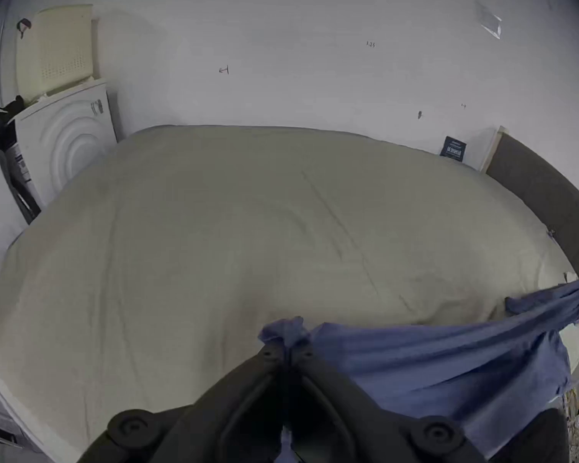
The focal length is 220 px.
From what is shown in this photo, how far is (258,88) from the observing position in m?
0.86

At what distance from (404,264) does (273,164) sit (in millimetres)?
406

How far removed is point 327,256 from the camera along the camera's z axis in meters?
0.33

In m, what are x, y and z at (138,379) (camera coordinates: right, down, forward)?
(-0.171, 0.161, 0.165)

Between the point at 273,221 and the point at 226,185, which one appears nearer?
the point at 273,221

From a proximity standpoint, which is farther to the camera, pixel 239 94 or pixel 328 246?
pixel 239 94

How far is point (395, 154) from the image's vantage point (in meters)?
0.81

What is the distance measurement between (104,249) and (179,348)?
246mm

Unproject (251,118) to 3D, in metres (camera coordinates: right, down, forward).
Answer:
(-0.182, -0.548, 0.953)

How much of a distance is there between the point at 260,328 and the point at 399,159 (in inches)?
31.90

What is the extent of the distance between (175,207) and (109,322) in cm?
24.9

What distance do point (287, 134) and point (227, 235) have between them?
0.64 meters

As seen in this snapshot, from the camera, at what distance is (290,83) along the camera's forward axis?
0.85m

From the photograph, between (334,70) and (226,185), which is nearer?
(226,185)

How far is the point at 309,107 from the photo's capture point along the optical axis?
91.9cm

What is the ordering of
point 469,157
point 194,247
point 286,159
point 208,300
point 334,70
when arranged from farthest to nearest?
point 469,157
point 334,70
point 286,159
point 194,247
point 208,300

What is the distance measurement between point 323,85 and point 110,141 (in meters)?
1.07

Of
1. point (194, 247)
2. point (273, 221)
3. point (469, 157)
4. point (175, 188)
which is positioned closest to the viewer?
point (194, 247)

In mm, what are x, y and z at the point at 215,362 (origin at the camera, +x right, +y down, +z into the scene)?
(-81, 140, 197)

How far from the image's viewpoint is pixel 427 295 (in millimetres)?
284

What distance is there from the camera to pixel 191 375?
0.18 m

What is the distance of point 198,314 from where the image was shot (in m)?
0.24

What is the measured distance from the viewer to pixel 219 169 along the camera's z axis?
0.52 metres
